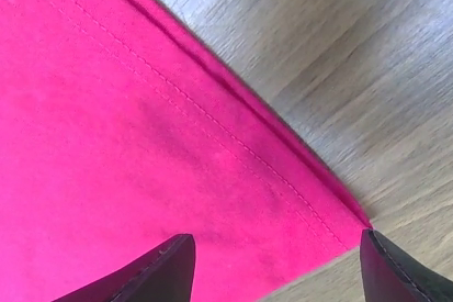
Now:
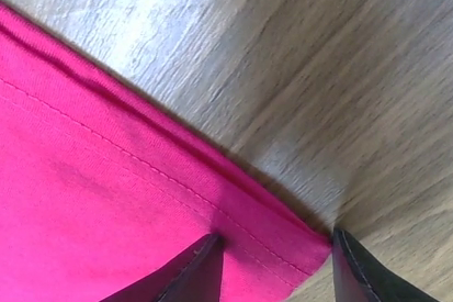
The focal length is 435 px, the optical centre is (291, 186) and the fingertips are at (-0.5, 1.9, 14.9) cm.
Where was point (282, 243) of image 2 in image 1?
[332, 216]
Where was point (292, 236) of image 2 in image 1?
[340, 212]
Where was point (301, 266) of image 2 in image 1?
[342, 239]
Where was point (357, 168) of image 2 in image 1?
[395, 163]
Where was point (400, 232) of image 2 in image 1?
[419, 218]
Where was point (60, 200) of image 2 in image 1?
[156, 166]
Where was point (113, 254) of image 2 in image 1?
[186, 219]
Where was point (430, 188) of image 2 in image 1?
[447, 184]
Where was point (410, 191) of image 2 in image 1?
[432, 185]
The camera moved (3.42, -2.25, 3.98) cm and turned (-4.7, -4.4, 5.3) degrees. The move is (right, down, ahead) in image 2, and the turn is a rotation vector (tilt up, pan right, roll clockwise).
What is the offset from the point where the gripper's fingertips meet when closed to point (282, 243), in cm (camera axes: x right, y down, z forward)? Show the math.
Same point in image 1: (332, 216)
Lens distortion: small
Without the rotation = (332, 216) rotated by (4.7, 4.4, -5.3) degrees = (367, 175)
Disparity in x = 367 - 282 = 85 px
Pixels from centre = 367 - 291 = 76 px
Depth = (focal length * move right - pixels from centre * move ahead) / disparity = (435 * 3.42 - 76 * 3.98) / 85 = (1487.7 - 302.48) / 85 = 1185.22 / 85 = 13.9 cm
Right of the camera = (x - centre x) * depth / focal length = (282 - 291) * 13.9 / 435 = -0.3 cm
Down from the camera = (y - centre y) * depth / focal length = (243 - 186) * 13.9 / 435 = 1.8 cm
Offset = (right, down, depth) - fingertips = (-0.3, 1.8, 13.9) - (-0.5, 1.9, 14.9) = (0.2, -0.1, -1.0) cm
Between the fingers? yes
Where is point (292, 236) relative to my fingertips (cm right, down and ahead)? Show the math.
Same point in image 1: (340, 212)
Lens distortion: small
Without the rotation = (340, 212) rotated by (4.7, 4.4, -5.3) degrees = (375, 170)
Disparity in x = 375 - 292 = 83 px
Pixels from centre = 375 - 291 = 84 px
Depth = (focal length * move right - pixels from centre * move ahead) / disparity = (435 * 3.42 - 84 * 3.98) / 83 = (1487.7 - 334.32) / 83 = 1153.38 / 83 = 13.9 cm
Right of the camera = (x - centre x) * depth / focal length = (292 - 291) * 13.9 / 435 = 0.0 cm
Down from the camera = (y - centre y) * depth / focal length = (236 - 186) * 13.9 / 435 = 1.6 cm
Offset = (right, down, depth) - fingertips = (0.0, 1.6, 13.9) - (-0.5, 1.9, 14.9) = (0.5, -0.3, -1.0) cm
Between the fingers? yes
